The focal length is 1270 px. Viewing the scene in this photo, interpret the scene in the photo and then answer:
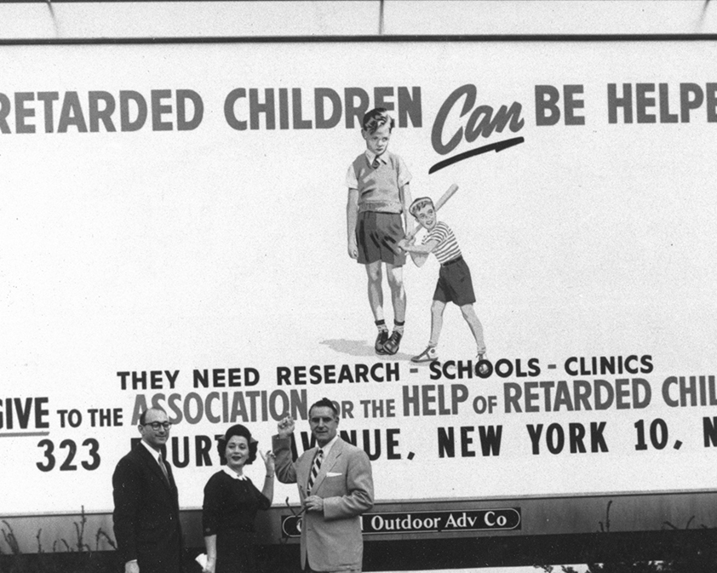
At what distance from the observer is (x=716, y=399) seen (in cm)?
747

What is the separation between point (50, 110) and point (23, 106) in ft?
0.52

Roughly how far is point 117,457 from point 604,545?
2845mm

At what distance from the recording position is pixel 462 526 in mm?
7320

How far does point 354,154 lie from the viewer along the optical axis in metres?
7.56

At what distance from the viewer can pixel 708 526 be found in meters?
7.36

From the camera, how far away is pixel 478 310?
7484mm

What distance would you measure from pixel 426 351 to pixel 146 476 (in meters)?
1.79

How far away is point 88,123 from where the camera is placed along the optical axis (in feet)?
24.7

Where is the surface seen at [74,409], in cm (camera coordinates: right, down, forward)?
(-164, 71, 732)

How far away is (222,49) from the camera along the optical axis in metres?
7.61

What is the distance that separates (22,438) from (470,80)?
11.0ft

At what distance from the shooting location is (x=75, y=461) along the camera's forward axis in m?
7.31

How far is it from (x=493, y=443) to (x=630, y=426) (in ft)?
2.70

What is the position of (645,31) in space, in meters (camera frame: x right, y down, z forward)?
(1.73, -1.54, 7.67)

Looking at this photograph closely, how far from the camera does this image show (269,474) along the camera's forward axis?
7170mm

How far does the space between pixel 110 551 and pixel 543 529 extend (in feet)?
8.27

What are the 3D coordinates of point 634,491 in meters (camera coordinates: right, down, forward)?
(1.63, 1.21, 7.39)
